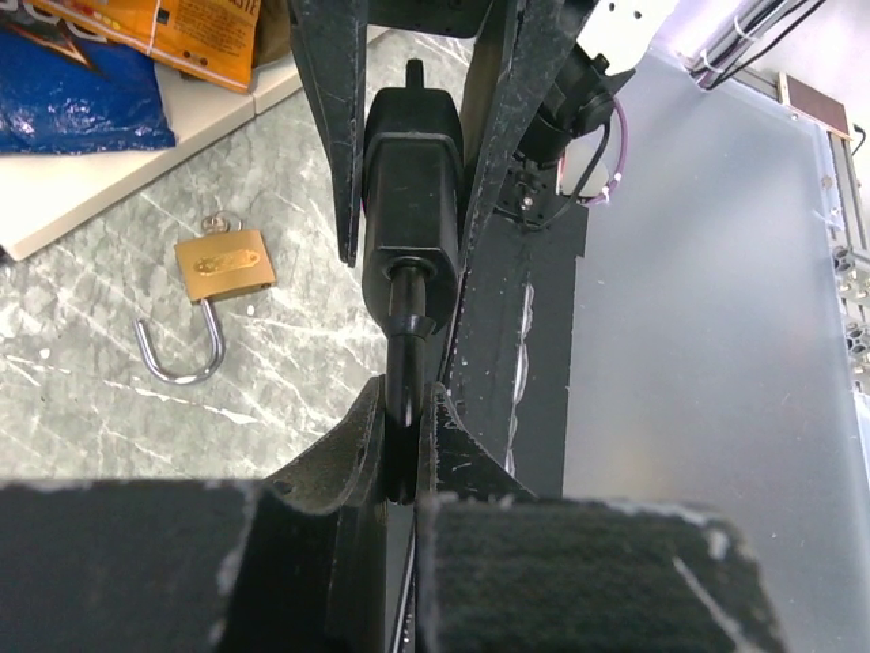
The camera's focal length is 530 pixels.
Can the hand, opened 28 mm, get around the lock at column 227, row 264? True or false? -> false
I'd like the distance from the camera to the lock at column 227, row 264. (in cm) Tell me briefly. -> The distance between the lens and the lock at column 227, row 264 is 41.9 cm.
